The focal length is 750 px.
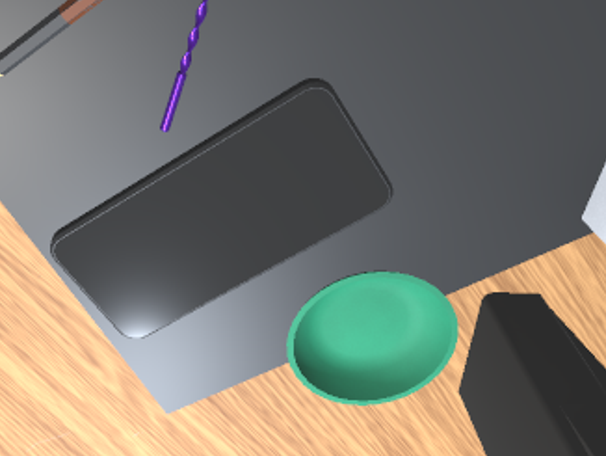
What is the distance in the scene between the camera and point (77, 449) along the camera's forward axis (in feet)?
1.286

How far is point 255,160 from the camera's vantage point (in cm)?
31.0

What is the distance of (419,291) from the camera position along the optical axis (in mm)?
356

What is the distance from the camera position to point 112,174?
0.311 m

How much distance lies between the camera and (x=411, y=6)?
0.295 meters

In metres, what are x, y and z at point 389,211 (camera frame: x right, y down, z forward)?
(0.036, -0.008, 0.343)

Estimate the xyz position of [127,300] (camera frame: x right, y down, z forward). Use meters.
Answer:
(-0.080, 0.033, 0.336)

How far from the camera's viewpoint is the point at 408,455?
1.400ft

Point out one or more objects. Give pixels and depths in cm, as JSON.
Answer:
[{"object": "bowl", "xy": [372, 337], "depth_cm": 37.4}, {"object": "phone", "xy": [225, 211], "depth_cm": 32.0}]

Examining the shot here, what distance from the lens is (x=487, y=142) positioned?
332 mm

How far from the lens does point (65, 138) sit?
29.9 centimetres
